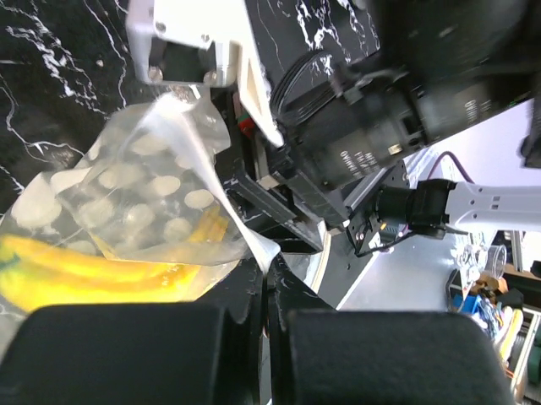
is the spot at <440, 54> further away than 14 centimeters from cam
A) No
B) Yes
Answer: A
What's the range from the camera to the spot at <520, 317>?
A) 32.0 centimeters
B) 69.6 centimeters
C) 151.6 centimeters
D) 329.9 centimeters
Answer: D
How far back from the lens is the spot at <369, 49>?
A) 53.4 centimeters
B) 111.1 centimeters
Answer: A
